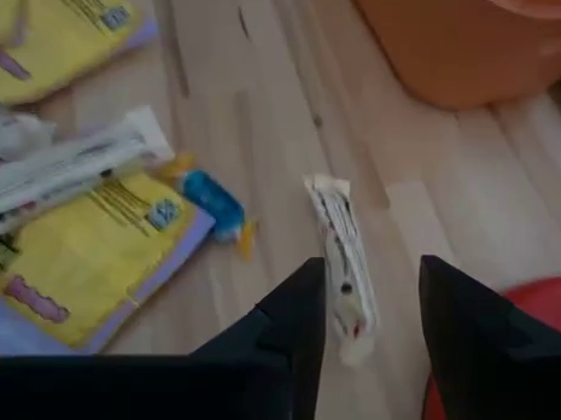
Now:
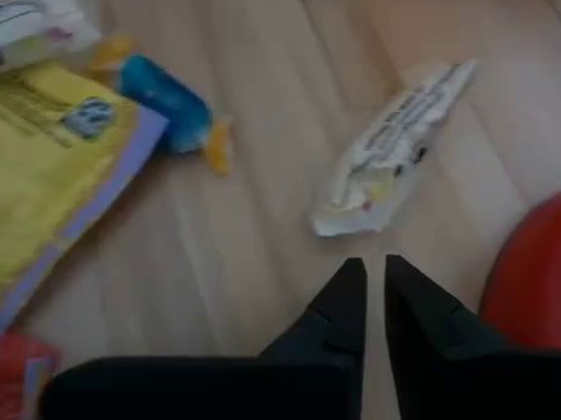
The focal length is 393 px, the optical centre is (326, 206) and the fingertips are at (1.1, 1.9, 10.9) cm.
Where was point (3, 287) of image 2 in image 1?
[91, 330]
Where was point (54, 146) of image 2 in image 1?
[139, 234]
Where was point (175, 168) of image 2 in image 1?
[215, 252]
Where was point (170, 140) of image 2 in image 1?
[215, 234]
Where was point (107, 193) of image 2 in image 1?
[167, 269]
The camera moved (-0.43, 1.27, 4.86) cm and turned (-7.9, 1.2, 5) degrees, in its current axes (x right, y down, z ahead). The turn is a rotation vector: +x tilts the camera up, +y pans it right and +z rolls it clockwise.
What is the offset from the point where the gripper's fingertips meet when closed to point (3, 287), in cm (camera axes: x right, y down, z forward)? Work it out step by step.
In image 1: (91, 330)
Lens distortion: small
Corrected for the turn = (91, 330) rotated by (7.9, -1.2, -5) degrees = (98, 293)
Parallax in x = 98 - 3 = 95 px
Pixels from centre = 98 - 326 = -228 px
Depth = (focal length · move right - pixels from centre · move ahead) / parallax = (393 · (-0.43) - (-228) · 4.86) / 95 = (-168.99 - (-1108.08)) / 95 = 939.09 / 95 = 9.9 cm
Right of the camera ≈ -8.3 cm
Down from the camera ≈ 2.1 cm
Offset = (right, down, depth) - fingertips = (-8.3, 2.1, 9.9) - (1.1, 1.9, 10.9) = (-9.4, 0.2, -1.0) cm
Between the fingers? no
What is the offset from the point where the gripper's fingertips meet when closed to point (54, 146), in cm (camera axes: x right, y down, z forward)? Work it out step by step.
In image 1: (139, 234)
Lens distortion: small
Corrected for the turn = (139, 234) rotated by (7.9, -1.2, -5) degrees = (130, 196)
Parallax in x = 130 - 54 = 76 px
Pixels from centre = 130 - 326 = -196 px
Depth = (focal length · move right - pixels from centre · move ahead) / parallax = (393 · (-0.43) - (-196) · 4.86) / 76 = (-168.99 - (-952.56)) / 76 = 783.57 / 76 = 10.3 cm
Right of the camera = (x - centre x) · depth / focal length = (54 - 326) · 10.3 / 393 = -7.1 cm
Down from the camera = (y - centre y) · depth / focal length = (146 - 206) · 10.3 / 393 = -1.6 cm
Offset = (right, down, depth) - fingertips = (-7.1, -1.6, 10.3) - (1.1, 1.9, 10.9) = (-8.2, -3.5, -0.6) cm
Between the fingers? no
